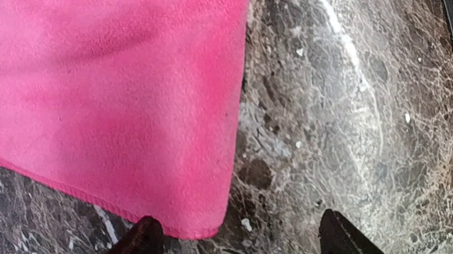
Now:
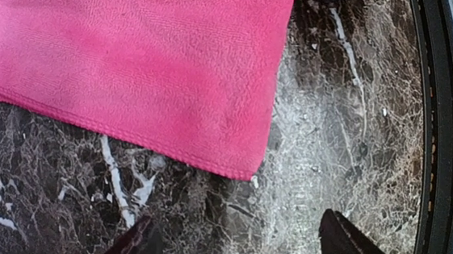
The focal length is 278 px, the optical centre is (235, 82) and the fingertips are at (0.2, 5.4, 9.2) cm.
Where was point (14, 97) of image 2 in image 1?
[2, 162]
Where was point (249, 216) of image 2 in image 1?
out of view
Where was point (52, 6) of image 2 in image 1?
[12, 74]
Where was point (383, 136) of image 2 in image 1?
[407, 149]
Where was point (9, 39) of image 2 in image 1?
out of view
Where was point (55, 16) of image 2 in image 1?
[16, 84]
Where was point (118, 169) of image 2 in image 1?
[110, 221]
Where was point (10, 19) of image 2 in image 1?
out of view
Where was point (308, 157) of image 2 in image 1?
[308, 192]
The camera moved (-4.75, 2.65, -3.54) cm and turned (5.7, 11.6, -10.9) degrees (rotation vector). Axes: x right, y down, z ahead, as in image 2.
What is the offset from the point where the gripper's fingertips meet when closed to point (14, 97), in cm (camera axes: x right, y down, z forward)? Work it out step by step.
Same point in image 1: (2, 162)
Lens distortion: too large to triangulate
Estimated depth ≈ 13.4 cm
Right of the camera ≈ -13.7 cm
Down from the camera ≈ 0.9 cm
Offset = (right, down, depth) - fingertips = (-13.7, 0.9, 13.4) - (0.2, 5.4, 9.2) = (-13.9, -4.5, 4.2) cm
Between the fingers? no
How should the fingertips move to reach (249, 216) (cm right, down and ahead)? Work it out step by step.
Same point in image 1: out of view, so can't triangulate
Estimated depth ≈ 15.5 cm
Right of the camera ≈ 0.8 cm
Down from the camera ≈ 8.1 cm
Offset = (right, down, depth) - fingertips = (0.8, 8.1, 15.5) - (0.2, 5.4, 9.2) = (0.6, 2.7, 6.3) cm
Between the fingers? no
